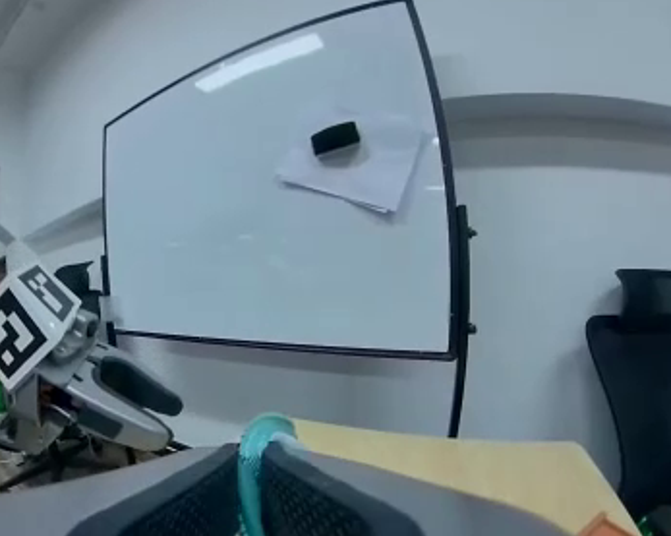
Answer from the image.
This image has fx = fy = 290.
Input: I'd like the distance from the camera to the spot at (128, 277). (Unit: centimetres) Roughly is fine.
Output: around 87 cm
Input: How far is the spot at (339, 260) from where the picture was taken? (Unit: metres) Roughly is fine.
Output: around 0.69 m
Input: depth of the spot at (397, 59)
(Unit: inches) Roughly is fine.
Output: around 26 in
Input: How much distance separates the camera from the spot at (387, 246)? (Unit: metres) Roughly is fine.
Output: around 0.67 m
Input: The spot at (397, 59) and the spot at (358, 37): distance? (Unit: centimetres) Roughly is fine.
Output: around 12 cm
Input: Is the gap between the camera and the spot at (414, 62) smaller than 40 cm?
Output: no
